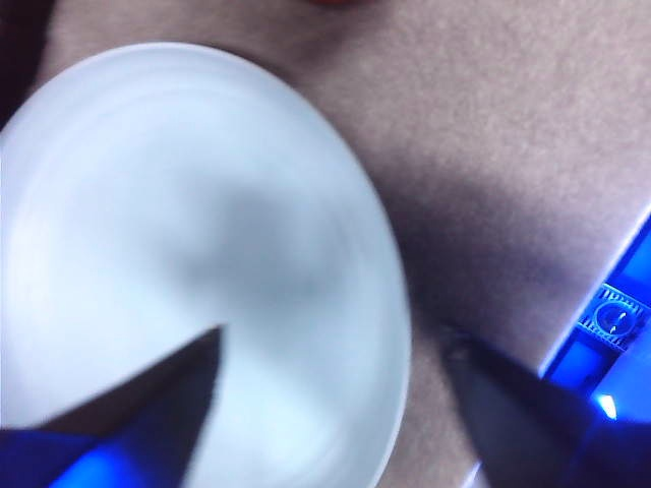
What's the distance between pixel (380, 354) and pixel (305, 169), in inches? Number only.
2.8
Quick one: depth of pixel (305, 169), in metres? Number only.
0.166
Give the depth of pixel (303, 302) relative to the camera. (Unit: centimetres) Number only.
17.1
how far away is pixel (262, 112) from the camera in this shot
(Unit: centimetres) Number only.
17.0
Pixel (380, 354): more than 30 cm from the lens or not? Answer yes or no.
No.
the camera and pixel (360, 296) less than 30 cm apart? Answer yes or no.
Yes.
